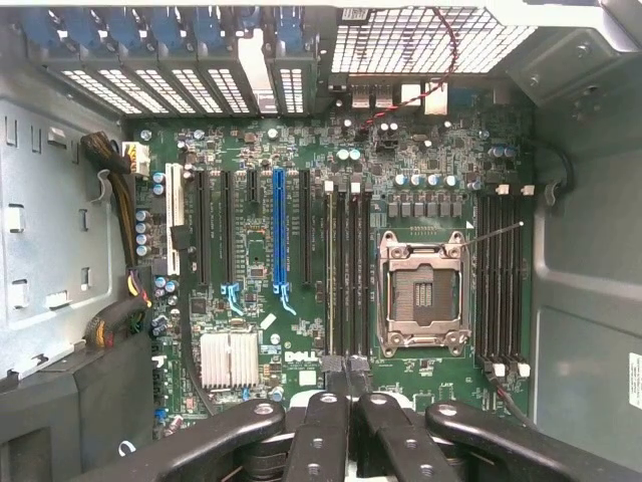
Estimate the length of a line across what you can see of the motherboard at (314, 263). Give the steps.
True size: about 31.0 cm
Edges: (153, 273), (530, 251)
Size in the image = sqrt((530 - 153)^2 + (273 - 251)^2) = 378 px
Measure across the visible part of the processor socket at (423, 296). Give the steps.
True size: about 8.5 cm
Edges: (422, 243), (424, 347)
Size in the image = sqrt((424 - 422)^2 + (347 - 243)^2) = 104 px
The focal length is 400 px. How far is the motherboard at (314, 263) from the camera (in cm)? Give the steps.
Distance from the camera = focal length * true size / size in the image = 400 * 31.0 / 378 = 32.8 cm
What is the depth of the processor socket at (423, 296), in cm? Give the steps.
Distance from the camera = focal length * true size / size in the image = 400 * 8.5 / 104 = 32.7 cm
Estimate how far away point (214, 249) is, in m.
0.32
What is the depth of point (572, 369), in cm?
28.3
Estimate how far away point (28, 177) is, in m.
0.21
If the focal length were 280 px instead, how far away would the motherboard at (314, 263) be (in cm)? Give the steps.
Distance from the camera = focal length * true size / size in the image = 280 * 31.0 / 378 = 23.0 cm
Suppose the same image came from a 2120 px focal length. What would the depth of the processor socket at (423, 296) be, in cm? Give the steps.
Distance from the camera = focal length * true size / size in the image = 2120 * 8.5 / 104 = 173.3 cm
